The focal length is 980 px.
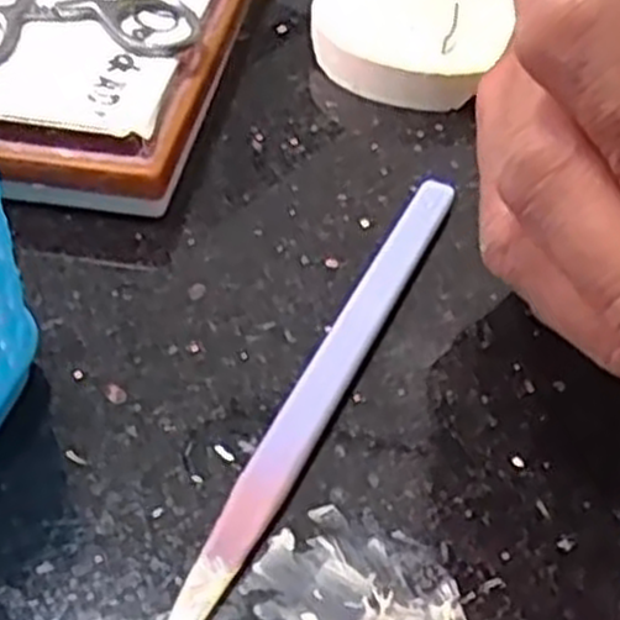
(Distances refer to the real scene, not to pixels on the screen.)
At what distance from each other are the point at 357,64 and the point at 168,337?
0.112 metres

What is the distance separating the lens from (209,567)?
0.167 metres

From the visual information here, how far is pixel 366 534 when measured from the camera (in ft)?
0.577

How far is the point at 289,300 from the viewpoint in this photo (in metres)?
0.221

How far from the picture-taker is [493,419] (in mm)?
197

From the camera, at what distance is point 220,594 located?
0.164 meters

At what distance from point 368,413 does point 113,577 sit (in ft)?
0.197

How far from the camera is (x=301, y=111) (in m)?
0.280

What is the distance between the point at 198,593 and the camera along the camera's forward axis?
16.4 centimetres

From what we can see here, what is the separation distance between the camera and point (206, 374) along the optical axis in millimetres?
204

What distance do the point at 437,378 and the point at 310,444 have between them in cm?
3.4

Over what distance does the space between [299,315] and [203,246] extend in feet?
0.105

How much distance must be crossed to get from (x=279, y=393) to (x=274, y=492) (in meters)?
0.027

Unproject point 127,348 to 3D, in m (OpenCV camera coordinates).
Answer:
(-0.038, 0.008, 0.209)

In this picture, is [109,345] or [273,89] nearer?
[109,345]

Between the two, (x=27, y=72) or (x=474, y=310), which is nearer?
(x=474, y=310)

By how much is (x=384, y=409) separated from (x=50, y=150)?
10.1 cm

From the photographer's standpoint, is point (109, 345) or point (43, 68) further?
point (43, 68)

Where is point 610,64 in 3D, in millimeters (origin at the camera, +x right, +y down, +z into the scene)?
(43, -35, 140)

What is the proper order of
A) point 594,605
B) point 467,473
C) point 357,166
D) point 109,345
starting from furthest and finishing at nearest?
point 357,166 → point 109,345 → point 467,473 → point 594,605

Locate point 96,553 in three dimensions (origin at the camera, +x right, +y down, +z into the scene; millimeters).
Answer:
(-37, 43, 171)

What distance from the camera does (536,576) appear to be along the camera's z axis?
17.0 cm

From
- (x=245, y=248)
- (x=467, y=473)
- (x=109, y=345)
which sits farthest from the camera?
(x=245, y=248)
